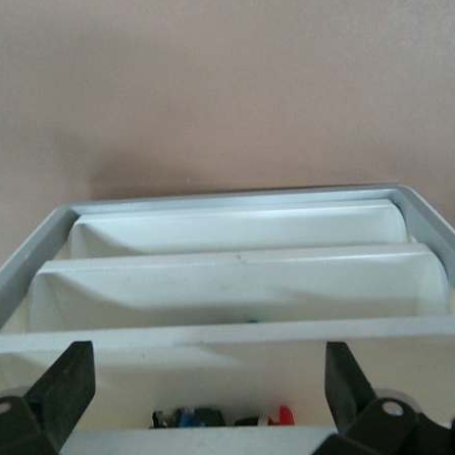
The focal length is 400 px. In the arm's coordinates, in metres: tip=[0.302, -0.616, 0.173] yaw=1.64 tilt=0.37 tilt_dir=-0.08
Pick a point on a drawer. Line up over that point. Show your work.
Drawer: at (243, 271)
Spot straight below the gripper: (211, 363)
Error right in the picture ≈ 0.011 m
Error up in the picture ≈ -0.014 m, after correcting for the viewing angle (in raw pixels, the point is above the landing spot)
Picture right, in the arm's axes = (cos(yaw), sin(yaw)) = (cos(1.64), sin(1.64)) = (-0.069, 0.998)
Picture up, in the arm's axes = (-sin(yaw), cos(yaw)) = (-0.998, -0.069)
Move = error right * picture right + error up * picture up = 0.011 * (-0.069, 0.998) + (-0.014) * (-0.998, -0.069) = (0.013, 0.012) m
Goal = tip + move = (0.302, -0.616) + (0.013, 0.012) = (0.315, -0.604) m
Length of the move = sqrt(0.013^2 + 0.012^2) = 0.018 m
Lined up to begin with (within 0.02 m)? 0.018 < 0.02, so yes
